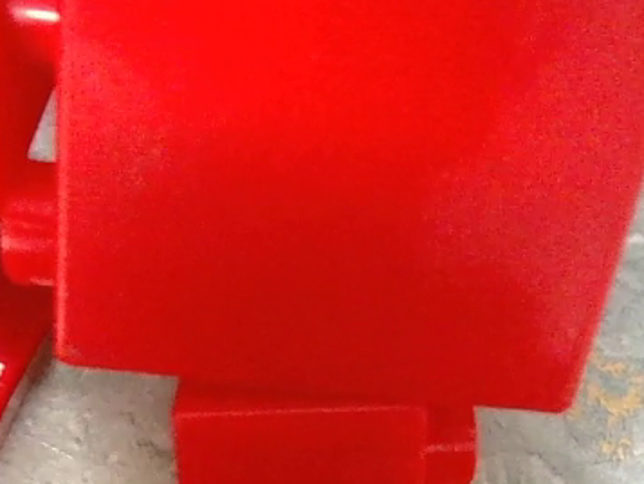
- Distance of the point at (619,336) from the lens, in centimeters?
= 8.6
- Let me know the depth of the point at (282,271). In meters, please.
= 0.047
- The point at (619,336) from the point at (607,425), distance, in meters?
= 0.013
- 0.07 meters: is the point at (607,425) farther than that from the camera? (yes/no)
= yes
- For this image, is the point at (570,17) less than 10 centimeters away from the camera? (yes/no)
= yes
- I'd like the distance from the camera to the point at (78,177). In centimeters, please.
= 4.4
